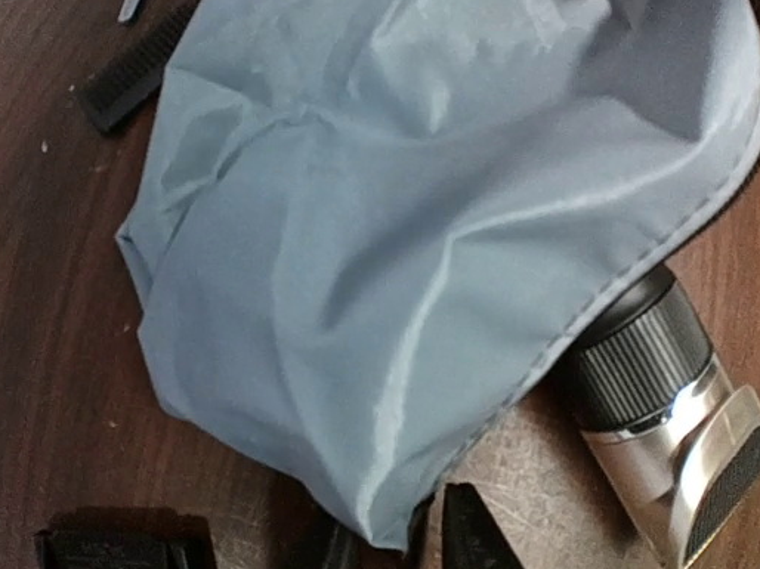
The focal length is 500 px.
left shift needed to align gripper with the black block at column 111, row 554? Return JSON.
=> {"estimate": true}
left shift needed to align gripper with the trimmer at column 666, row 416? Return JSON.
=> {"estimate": false}
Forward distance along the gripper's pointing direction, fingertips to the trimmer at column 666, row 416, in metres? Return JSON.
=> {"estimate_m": 0.009}
